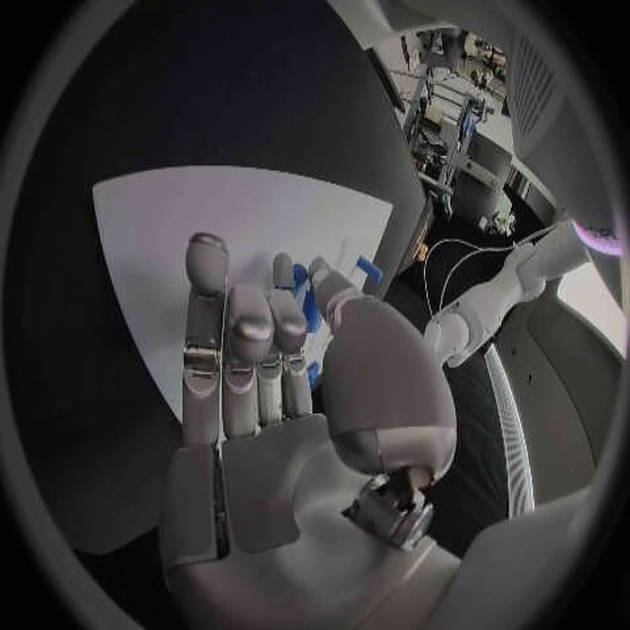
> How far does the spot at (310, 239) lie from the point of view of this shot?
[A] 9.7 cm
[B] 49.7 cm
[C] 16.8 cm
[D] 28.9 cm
C
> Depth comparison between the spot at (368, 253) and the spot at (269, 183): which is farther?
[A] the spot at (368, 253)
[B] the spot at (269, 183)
A
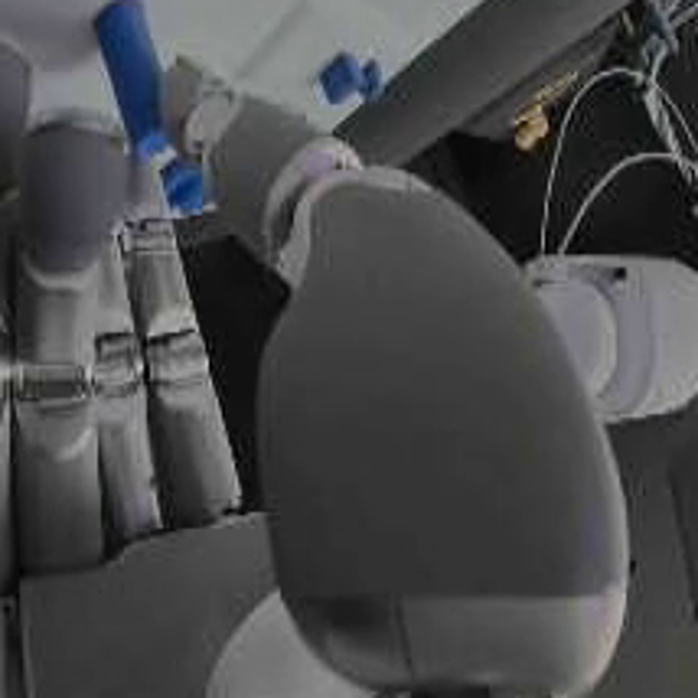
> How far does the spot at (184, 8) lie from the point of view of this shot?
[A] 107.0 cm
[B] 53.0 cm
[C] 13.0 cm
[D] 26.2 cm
C
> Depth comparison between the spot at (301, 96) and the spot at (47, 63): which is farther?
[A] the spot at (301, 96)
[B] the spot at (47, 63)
A
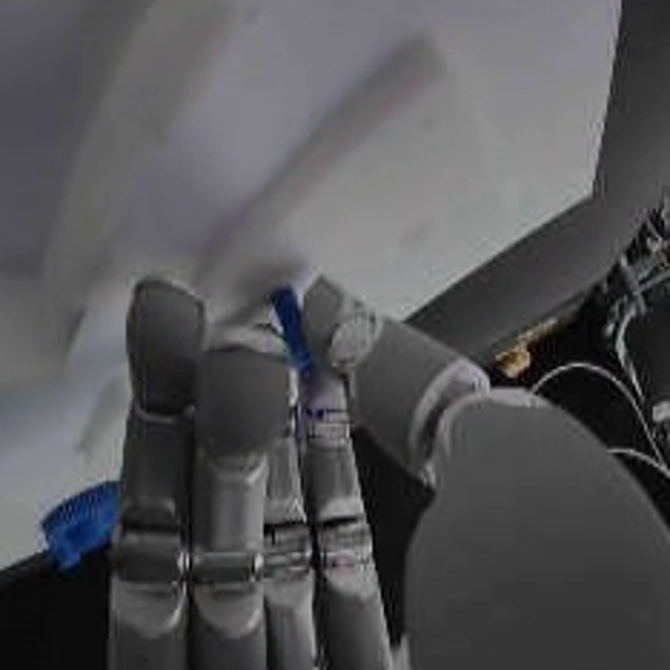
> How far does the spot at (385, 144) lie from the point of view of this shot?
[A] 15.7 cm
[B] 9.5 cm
B
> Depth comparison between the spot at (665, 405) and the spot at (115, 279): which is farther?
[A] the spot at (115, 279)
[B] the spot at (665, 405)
B
